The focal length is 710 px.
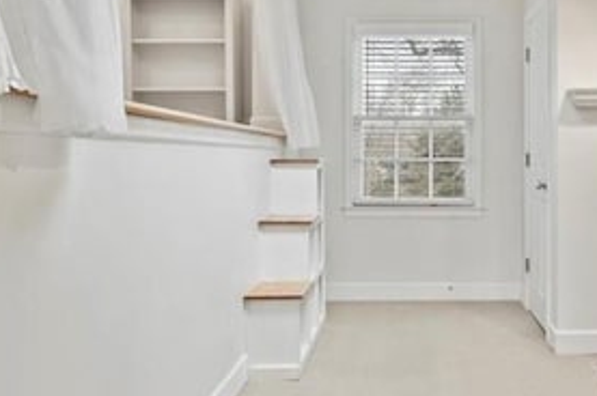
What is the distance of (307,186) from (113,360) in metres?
2.33

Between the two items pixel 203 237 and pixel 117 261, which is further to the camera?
pixel 203 237

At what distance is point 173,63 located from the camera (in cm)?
513

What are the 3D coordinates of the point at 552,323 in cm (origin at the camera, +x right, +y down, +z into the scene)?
(135, 67, 366)

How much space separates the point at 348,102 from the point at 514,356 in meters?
2.21

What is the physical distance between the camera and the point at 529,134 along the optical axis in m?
4.50

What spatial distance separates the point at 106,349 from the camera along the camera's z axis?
1.87 meters

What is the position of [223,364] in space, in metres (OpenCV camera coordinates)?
(-0.28, 0.66, 2.97)

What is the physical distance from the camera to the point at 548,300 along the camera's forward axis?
3.79m

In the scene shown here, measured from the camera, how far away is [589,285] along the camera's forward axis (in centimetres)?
353

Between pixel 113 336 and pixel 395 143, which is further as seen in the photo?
pixel 395 143

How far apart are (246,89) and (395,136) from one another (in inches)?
43.6

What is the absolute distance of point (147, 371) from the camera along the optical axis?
2.15 meters

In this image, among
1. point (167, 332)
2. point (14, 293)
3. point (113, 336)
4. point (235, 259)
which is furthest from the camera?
point (235, 259)

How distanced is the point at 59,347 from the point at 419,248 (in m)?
3.60

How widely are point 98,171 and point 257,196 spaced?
6.38 ft

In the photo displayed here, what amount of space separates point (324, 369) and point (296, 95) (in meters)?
1.63

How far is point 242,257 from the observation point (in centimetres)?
335

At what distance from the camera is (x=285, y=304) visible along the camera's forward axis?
335 cm

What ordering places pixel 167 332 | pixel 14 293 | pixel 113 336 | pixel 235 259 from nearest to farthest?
pixel 14 293
pixel 113 336
pixel 167 332
pixel 235 259

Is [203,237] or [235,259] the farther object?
[235,259]

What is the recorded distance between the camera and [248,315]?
3.36 metres

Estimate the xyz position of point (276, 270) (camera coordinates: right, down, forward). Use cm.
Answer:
(-9, 37, 377)
